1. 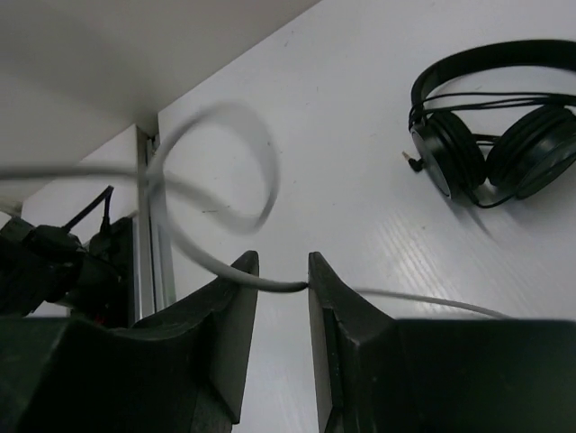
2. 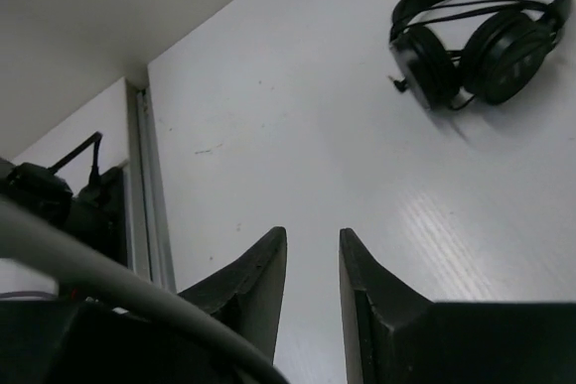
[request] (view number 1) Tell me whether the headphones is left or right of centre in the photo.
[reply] right
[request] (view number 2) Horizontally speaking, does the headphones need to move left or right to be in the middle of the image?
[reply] left
